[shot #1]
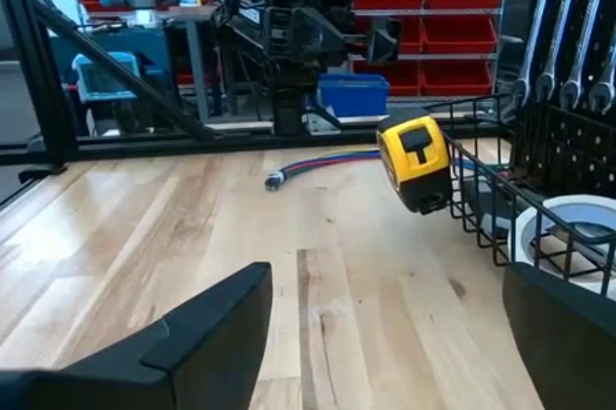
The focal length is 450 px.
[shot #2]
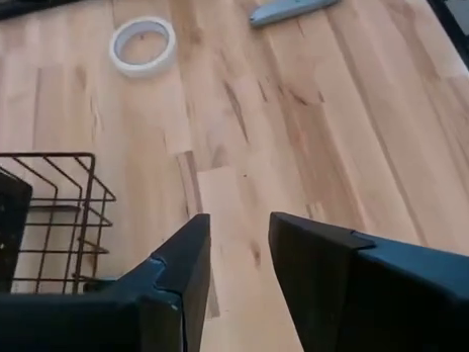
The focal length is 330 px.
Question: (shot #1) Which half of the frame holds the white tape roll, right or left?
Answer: right

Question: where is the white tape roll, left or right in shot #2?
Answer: left

